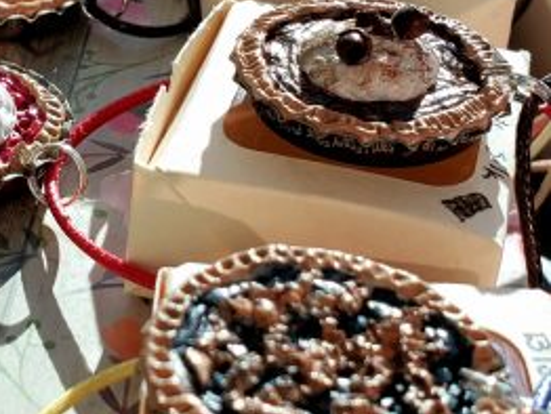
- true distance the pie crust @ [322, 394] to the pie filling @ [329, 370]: 0.003 m.
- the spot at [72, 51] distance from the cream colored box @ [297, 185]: 0.066 m.
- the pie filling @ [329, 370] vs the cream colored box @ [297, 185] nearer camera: The pie filling.
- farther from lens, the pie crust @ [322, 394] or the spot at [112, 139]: The spot at [112, 139].
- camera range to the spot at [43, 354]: 0.216 m.
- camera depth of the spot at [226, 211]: 0.212 m.
